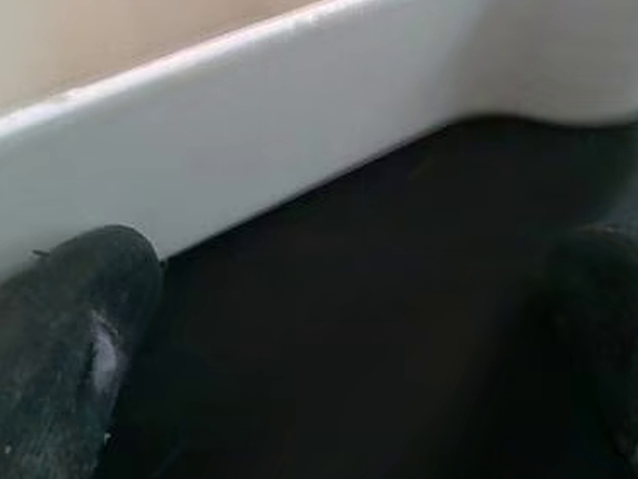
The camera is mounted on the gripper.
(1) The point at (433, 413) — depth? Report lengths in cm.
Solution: 9.3 centimetres.
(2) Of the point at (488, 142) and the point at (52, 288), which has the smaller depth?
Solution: The point at (52, 288).
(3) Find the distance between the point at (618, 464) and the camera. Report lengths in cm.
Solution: 8.4 centimetres.
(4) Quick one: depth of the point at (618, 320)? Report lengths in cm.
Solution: 8.0 centimetres.
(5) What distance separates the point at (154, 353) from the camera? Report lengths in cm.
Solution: 9.6 centimetres.
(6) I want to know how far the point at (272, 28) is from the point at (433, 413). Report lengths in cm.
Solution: 5.4 centimetres.
